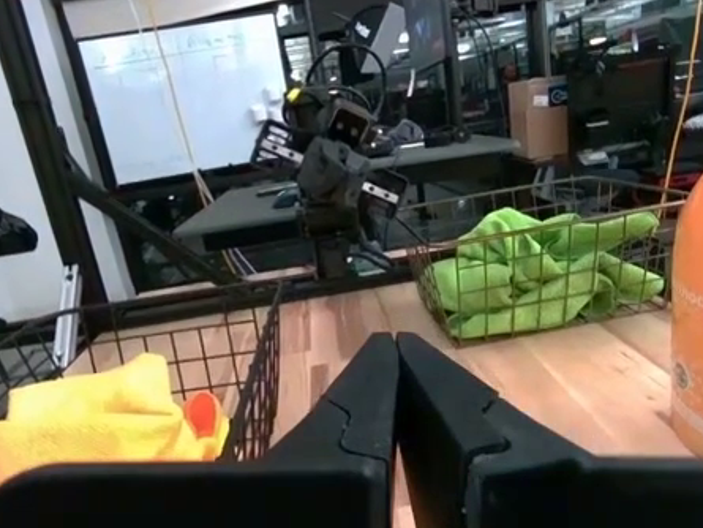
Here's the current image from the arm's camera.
Seen from the camera, the spot at (92, 163) lies at a depth of 3.25 meters.
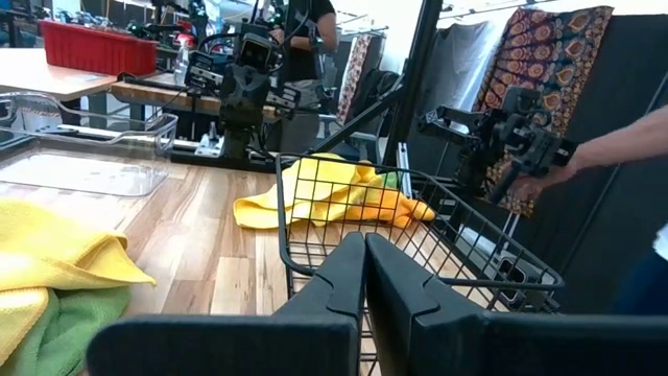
Seen from the camera, the spot at (550, 81) lies at a depth of 2.32 meters.
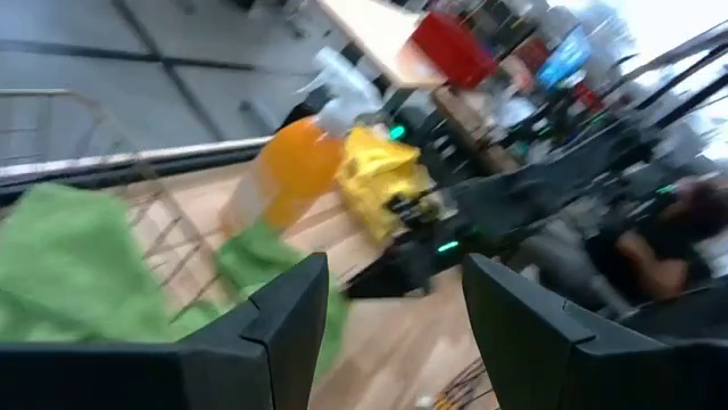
Seen from the camera, the spot at (19, 302) lies at a depth of 0.27 meters.
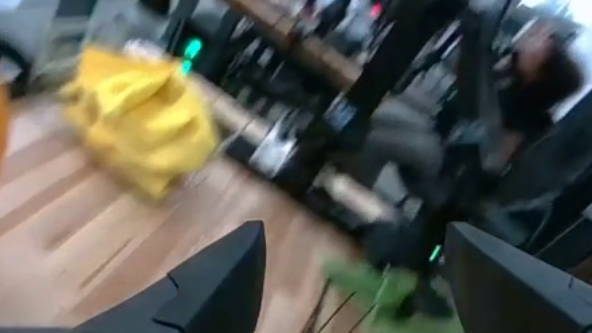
Seen from the camera, the spot at (192, 208) lies at a depth of 0.61 meters.
